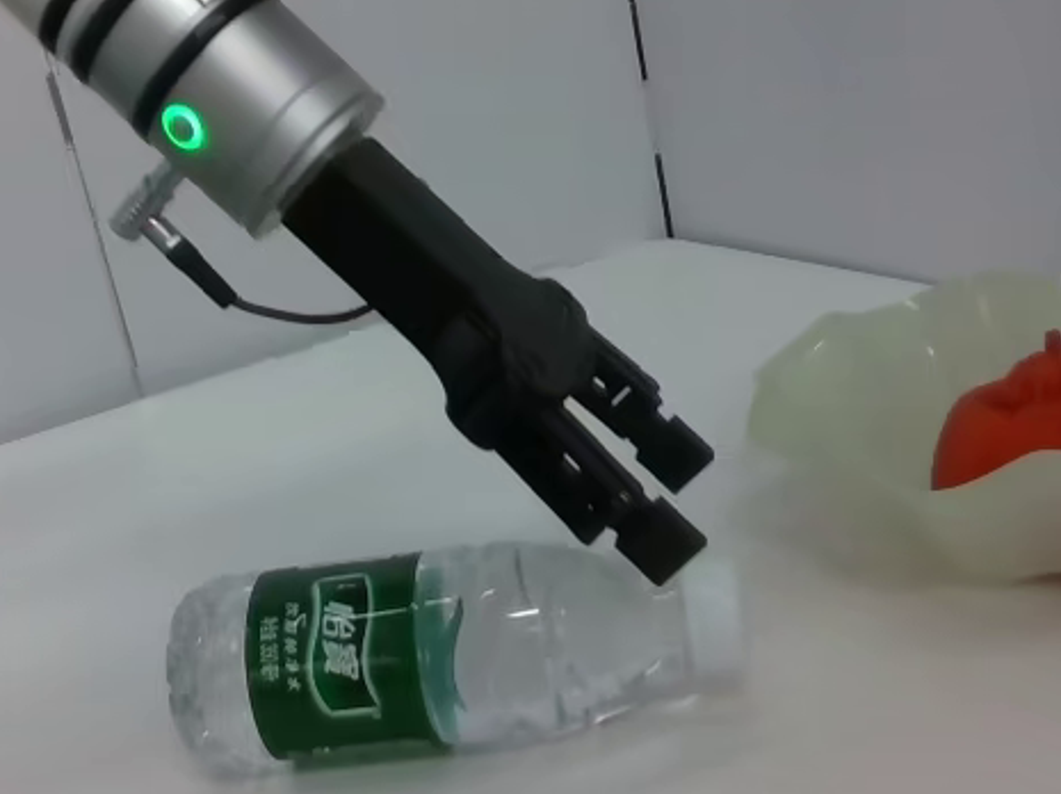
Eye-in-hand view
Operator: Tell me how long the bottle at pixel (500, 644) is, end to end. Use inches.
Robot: Roughly 6.8 in.
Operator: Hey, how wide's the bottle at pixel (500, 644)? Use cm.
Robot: About 5.8 cm, judging by the image.
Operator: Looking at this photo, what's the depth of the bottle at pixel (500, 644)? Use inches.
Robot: Close to 16.1 in.
